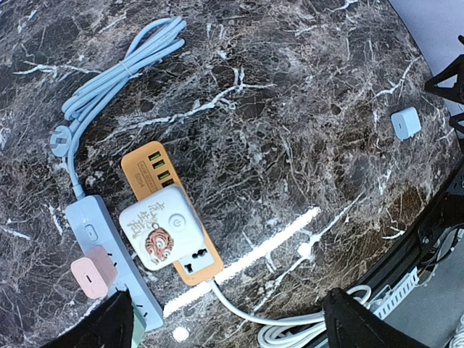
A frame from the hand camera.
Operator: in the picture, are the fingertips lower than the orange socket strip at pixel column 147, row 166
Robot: yes
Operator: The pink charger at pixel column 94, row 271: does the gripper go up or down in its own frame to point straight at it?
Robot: down
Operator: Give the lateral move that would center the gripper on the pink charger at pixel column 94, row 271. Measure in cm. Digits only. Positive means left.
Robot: 12.6
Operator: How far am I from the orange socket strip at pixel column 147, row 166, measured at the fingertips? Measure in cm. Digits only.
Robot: 18.5
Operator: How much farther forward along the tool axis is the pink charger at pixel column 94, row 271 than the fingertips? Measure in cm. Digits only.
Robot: 8.3
